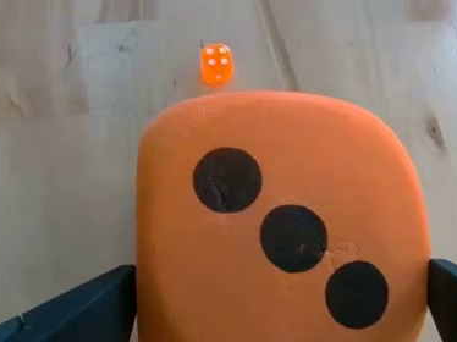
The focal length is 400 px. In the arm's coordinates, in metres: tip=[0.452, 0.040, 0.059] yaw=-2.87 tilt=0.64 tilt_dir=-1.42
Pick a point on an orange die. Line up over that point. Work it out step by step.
Orange die: at (280, 244)
Going straight down, the gripper lands at: (292, 284)
Gap right in the image ≈ -0.005 m
Gap up in the image ≈ 0.009 m
Image right, in the arm's axes = (cos(yaw), sin(yaw)) = (cos(-2.87), sin(-2.87)) = (-0.963, -0.268)
Image up, in the arm's axes = (-sin(yaw), cos(yaw)) = (0.268, -0.963)
Move = gap right * image right + gap up * image up = -0.005 * (-0.963, -0.268) + 0.009 * (0.268, -0.963) = (0.007, -0.007) m
New position = tip + move = (0.452, 0.040) + (0.007, -0.007) = (0.459, 0.033) m
Length of the move = sqrt(0.007^2 + (-0.007)^2) = 0.010 m
Lined up to begin with (within 0.02 m)? 0.010 < 0.02, so yes
